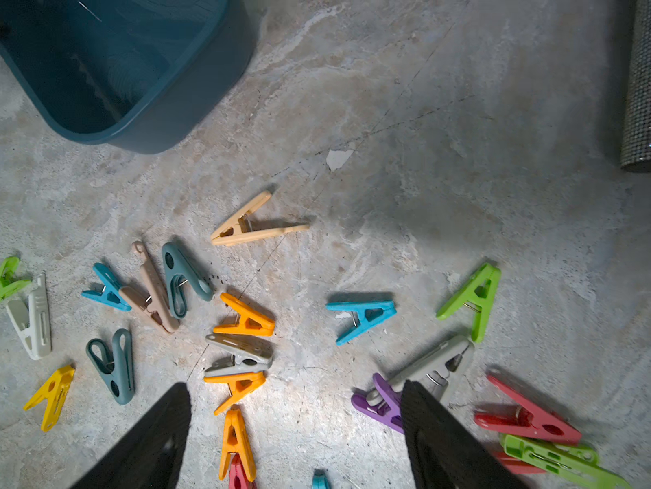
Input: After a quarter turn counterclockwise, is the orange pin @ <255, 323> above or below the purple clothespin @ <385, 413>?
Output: below
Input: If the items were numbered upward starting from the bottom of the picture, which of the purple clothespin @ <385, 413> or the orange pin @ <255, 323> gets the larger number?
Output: the orange pin
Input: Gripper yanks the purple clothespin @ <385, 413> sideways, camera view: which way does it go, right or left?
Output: left
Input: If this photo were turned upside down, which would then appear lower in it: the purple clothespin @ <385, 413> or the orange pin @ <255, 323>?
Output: the orange pin
